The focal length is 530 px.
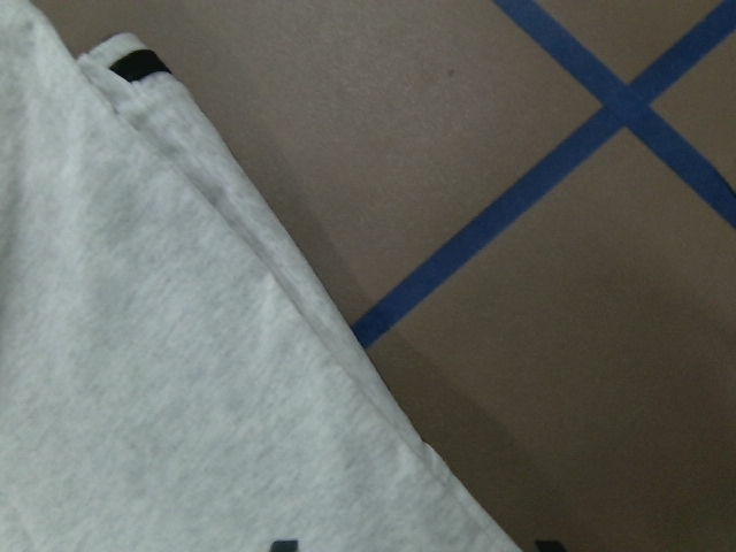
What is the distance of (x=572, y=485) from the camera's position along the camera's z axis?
17.2 centimetres

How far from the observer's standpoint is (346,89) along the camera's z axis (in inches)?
8.02

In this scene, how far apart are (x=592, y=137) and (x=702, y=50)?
4.6 cm

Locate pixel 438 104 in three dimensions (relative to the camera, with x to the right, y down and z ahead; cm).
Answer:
(2.6, -6.3, 19.6)

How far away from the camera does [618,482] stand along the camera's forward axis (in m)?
0.170

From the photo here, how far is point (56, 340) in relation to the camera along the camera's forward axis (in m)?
0.213

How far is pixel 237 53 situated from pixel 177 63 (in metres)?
0.026

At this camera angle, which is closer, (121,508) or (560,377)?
(560,377)

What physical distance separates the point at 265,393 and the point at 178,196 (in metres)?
0.081

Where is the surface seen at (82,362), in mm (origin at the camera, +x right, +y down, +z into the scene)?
(-113, 35, 209)

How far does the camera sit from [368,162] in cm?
19.8

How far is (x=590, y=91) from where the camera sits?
0.185 metres

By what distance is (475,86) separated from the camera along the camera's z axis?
7.63 inches

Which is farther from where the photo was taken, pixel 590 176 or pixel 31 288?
pixel 31 288

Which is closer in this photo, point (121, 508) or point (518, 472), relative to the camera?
point (518, 472)

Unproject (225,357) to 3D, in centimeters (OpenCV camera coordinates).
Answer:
(-5.2, 3.0, 19.4)

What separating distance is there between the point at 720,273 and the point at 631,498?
7.7 centimetres

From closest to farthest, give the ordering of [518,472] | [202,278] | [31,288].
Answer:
[518,472], [202,278], [31,288]

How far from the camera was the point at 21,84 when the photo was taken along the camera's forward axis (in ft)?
0.737

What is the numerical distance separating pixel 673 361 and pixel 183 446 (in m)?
0.171

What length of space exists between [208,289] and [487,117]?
0.390 ft

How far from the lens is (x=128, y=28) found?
22.5 cm

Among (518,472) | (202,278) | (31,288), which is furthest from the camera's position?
(31,288)
